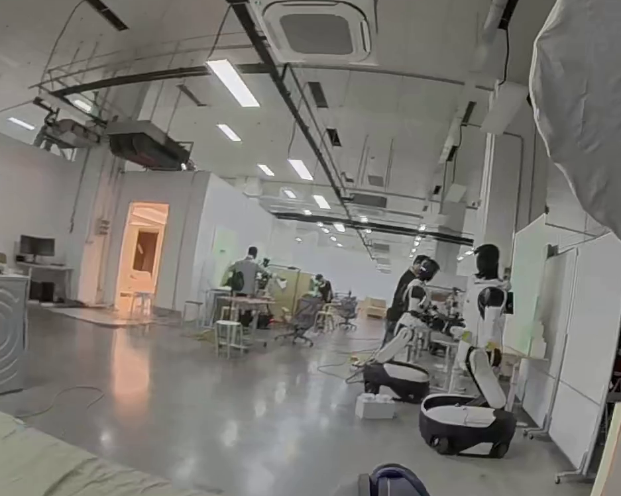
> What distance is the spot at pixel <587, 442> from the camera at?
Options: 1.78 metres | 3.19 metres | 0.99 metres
1.78 metres
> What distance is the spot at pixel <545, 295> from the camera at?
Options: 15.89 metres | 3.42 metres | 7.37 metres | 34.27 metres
3.42 metres
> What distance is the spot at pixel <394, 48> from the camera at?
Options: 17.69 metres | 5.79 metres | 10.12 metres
5.79 metres
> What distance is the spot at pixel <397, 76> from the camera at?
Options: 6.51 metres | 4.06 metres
6.51 metres
